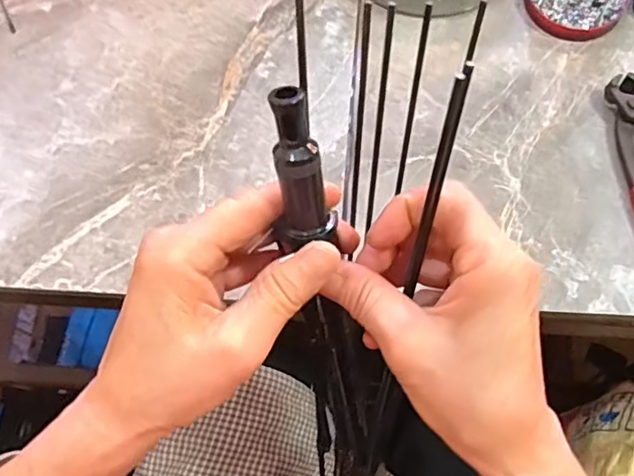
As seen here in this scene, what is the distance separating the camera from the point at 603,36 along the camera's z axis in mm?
460

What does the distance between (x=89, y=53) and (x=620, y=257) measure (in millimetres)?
436

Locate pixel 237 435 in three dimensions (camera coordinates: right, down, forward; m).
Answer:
(-0.073, 0.185, 0.502)

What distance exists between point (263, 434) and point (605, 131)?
0.387m

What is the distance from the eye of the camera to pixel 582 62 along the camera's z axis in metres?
0.452

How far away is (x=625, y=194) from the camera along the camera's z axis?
0.400 m

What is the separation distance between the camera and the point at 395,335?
22.8 centimetres

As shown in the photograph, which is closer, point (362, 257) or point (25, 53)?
point (362, 257)

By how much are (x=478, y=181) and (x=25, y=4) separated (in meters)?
0.392

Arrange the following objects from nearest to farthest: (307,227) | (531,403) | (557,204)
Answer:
(531,403) < (307,227) < (557,204)

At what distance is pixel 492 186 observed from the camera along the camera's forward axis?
0.414 metres

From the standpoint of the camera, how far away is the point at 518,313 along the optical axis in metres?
0.214

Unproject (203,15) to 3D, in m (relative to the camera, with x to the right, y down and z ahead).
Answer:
(-0.088, -0.174, 0.499)

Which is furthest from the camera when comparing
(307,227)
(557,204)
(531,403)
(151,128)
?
(151,128)

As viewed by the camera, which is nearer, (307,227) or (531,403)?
(531,403)

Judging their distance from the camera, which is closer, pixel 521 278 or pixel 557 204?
pixel 521 278

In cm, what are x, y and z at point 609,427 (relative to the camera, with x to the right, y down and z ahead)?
(31.2, 20.2, 54.4)

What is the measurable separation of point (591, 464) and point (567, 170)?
0.323 m

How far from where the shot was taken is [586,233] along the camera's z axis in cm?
39.1

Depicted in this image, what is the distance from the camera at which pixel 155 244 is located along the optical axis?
0.231m

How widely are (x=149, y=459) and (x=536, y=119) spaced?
1.444 feet

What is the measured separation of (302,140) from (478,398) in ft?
0.401

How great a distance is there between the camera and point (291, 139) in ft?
0.728
